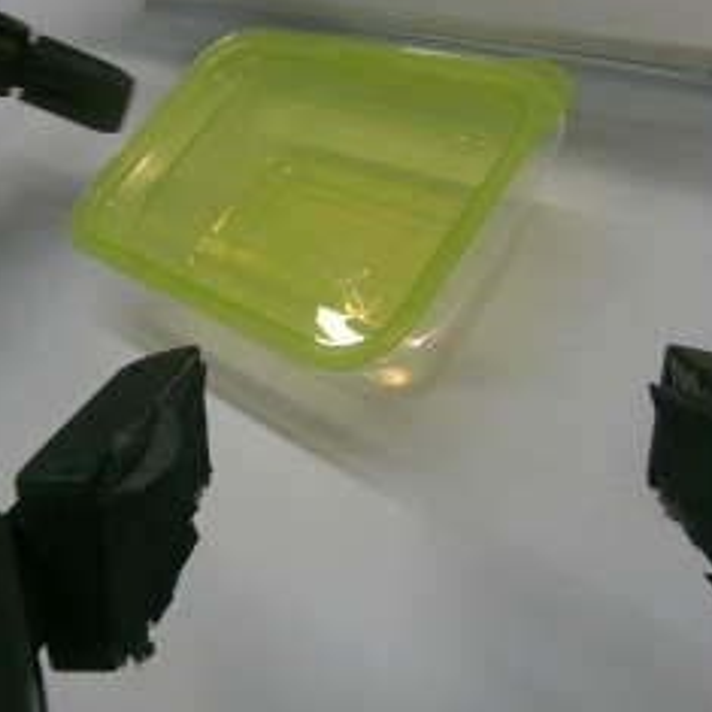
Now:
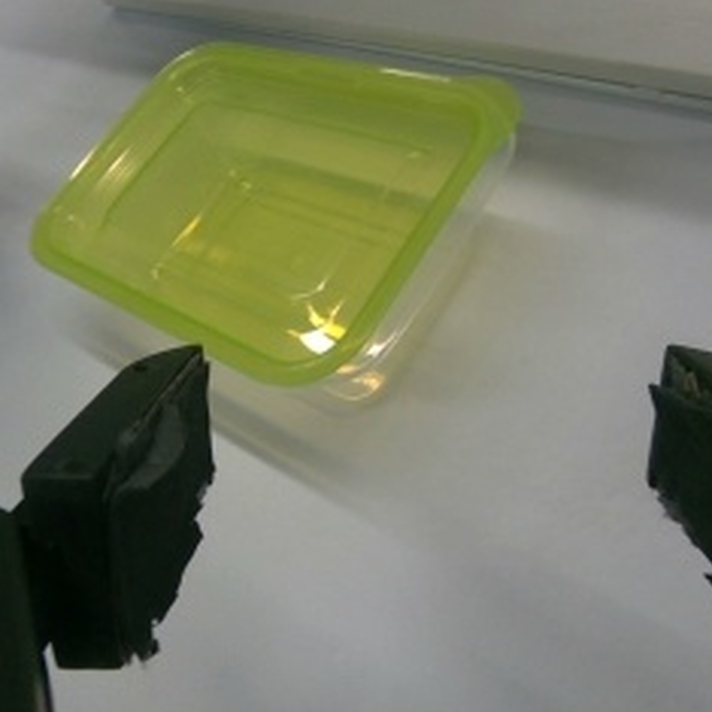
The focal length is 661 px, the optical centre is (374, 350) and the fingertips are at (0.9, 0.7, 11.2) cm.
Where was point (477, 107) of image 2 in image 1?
[525, 90]
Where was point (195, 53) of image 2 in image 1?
[234, 37]
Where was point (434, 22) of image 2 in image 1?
[476, 7]
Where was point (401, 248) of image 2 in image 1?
[446, 236]
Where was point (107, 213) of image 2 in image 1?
[146, 199]
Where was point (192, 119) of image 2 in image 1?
[230, 105]
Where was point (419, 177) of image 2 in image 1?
[464, 164]
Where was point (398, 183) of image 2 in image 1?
[441, 170]
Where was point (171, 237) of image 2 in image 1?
[209, 223]
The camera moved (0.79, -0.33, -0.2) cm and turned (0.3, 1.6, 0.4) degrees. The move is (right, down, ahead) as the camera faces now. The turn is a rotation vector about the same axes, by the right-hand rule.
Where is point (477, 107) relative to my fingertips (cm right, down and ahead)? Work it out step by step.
Same point in image 1: (525, 90)
Lens distortion: small
Corrected for the turn = (525, 90) rotated by (-0.3, -1.6, -0.4) degrees = (504, 95)
Parallax in x = 504 - 477 = 27 px
Pixels from centre = 504 - 374 = 130 px
Depth = (focal length * move right - pixels from centre * move ahead) / parallax = (661 * 0.79 - 130 * (-0.2)) / 27 = (522.19 - (-26)) / 27 = 548.19 / 27 = 20.3 cm
Right of the camera = (x - centre x) * depth / focal length = (477 - 374) * 20.3 / 661 = 3.2 cm
Down from the camera = (y - centre y) * depth / focal length = (107 - 350) * 20.3 / 661 = -7.5 cm
From the fingertips = (right, down, depth) - fingertips = (3.2, -7.5, 20.3) - (0.9, 0.7, 11.2) = (2.3, -8.2, 9.1) cm
Is that point where the fingertips would close? no
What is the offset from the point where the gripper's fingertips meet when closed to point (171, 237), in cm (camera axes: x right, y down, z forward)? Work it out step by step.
Same point in image 1: (209, 223)
Lens distortion: small
Corrected for the turn = (209, 223) rotated by (-0.3, -1.6, -0.4) degrees = (189, 227)
Parallax in x = 189 - 171 = 18 px
Pixels from centre = 189 - 374 = -185 px
Depth = (focal length * move right - pixels from centre * move ahead) / parallax = (661 * 0.79 - (-185) * (-0.2)) / 18 = (522.19 - 37) / 18 = 485.19 / 18 = 27.0 cm
Right of the camera = (x - centre x) * depth / focal length = (171 - 374) * 27.0 / 661 = -8.3 cm
Down from the camera = (y - centre y) * depth / focal length = (237 - 350) * 27.0 / 661 = -4.6 cm
From the fingertips = (right, down, depth) - fingertips = (-8.3, -4.6, 27.0) - (0.9, 0.7, 11.2) = (-9.2, -5.3, 15.8) cm
Is that point where the fingertips would close? no
